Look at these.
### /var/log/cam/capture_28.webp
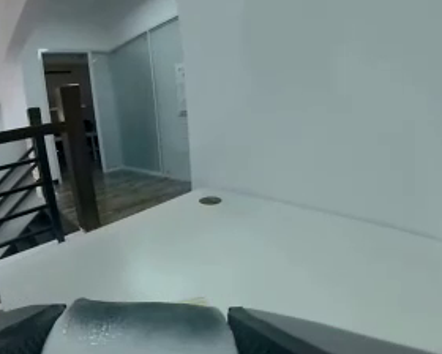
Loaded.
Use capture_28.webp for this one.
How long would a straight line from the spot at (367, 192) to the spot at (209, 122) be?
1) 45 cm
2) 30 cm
1
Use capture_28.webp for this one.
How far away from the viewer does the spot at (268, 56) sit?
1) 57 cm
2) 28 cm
1
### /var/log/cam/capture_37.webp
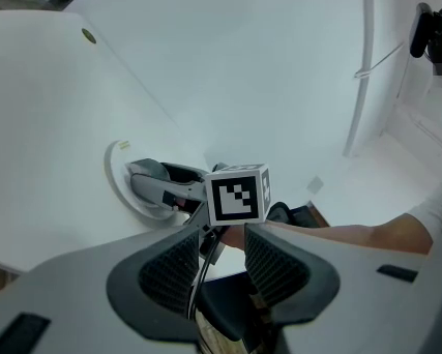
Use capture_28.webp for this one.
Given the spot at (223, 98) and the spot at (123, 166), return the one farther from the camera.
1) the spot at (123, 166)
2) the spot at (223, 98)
1
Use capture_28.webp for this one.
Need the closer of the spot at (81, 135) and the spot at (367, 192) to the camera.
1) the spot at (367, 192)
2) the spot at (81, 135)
1
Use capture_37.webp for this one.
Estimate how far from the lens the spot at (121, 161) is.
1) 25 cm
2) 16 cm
1
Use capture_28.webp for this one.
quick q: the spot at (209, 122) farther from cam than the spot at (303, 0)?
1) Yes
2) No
1
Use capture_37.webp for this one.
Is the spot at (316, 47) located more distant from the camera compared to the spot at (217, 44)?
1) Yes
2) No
1
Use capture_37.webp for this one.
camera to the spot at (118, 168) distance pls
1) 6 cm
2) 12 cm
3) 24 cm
3
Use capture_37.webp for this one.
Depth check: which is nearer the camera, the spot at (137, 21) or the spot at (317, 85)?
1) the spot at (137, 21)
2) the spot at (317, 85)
1
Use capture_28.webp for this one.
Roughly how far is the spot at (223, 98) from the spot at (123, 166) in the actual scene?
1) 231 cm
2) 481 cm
2
